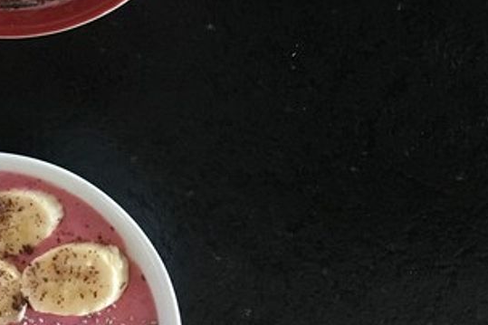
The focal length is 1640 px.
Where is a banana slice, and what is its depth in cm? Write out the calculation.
Pixel: (76, 279)
Endpoints: (22, 290), (128, 269)
Span in the image = sqrt((128 - 22)^2 + (290 - 269)^2) = 108 px
True span: about 3.9 cm
Depth = focal length * true span / span in the image = 1640 * 3.9 / 108 = 59.2 cm
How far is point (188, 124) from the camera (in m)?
0.610
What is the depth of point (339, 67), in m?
0.611
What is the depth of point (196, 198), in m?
0.612
